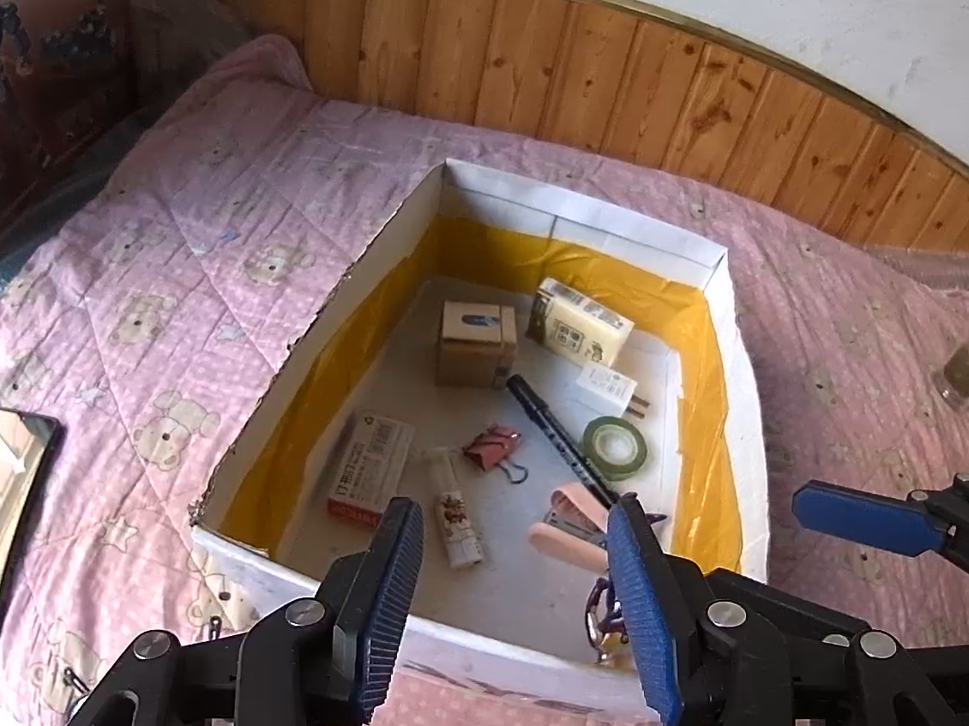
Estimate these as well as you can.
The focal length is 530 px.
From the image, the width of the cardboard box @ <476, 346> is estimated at 5.1cm.
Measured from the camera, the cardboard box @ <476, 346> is 35.0cm away.
